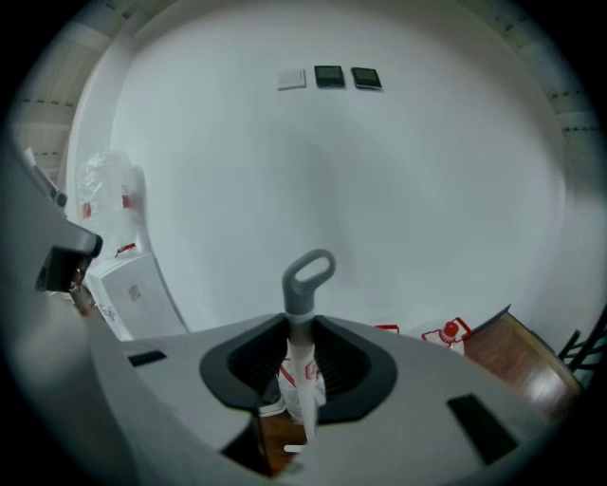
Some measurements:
(1) Please tell me the depth of point (281, 247) as seen from the camera. Use cm.
Solution: roughly 44.4 centimetres
(2) Which is more close to camera, point (266, 119) or point (252, 283)?
Solution: point (266, 119)
(3) which of point (307, 112) and point (226, 252) does the camera see from farther away
Solution: point (226, 252)
(4) What distance separates point (211, 176) from the camera in cm?
Solution: roughly 39.9 centimetres
